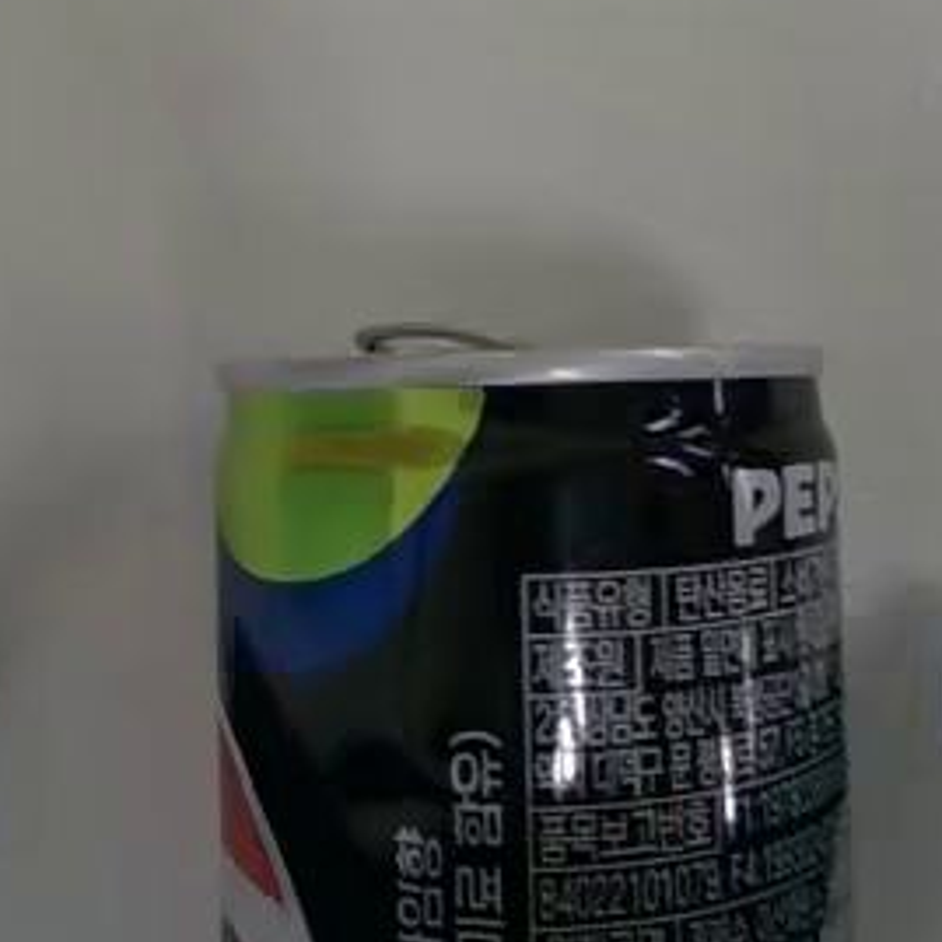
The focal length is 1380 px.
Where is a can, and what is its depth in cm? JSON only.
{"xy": [537, 796], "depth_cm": 9.3}
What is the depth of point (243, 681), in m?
0.106
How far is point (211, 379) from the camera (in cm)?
14.5
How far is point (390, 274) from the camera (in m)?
0.147
